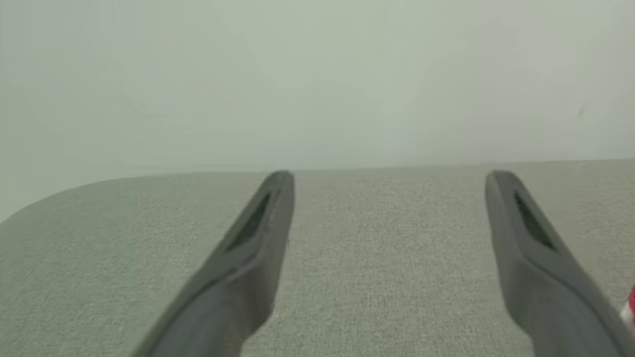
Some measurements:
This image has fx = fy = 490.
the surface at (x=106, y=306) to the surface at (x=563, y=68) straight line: 21.3 inches.
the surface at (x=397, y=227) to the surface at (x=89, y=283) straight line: 8.2 inches.
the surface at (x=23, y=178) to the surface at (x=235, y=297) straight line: 27.8 inches.
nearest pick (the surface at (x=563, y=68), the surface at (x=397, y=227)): The surface at (x=397, y=227).
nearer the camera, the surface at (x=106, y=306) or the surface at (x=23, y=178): The surface at (x=106, y=306).
